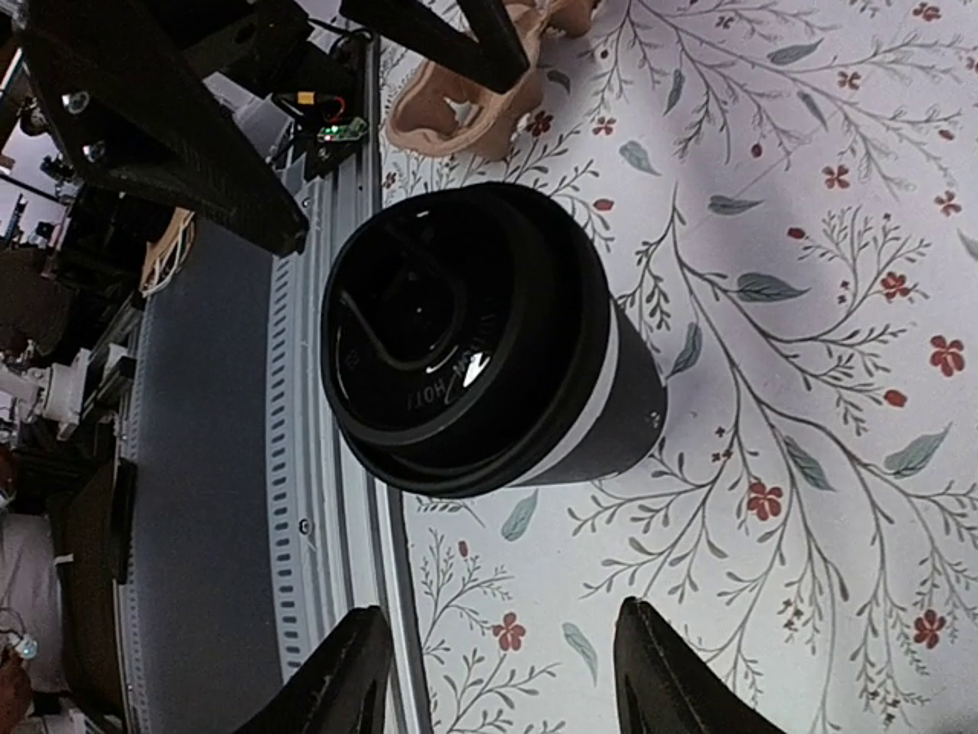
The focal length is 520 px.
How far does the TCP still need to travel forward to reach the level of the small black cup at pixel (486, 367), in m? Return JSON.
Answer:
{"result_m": 0.039}
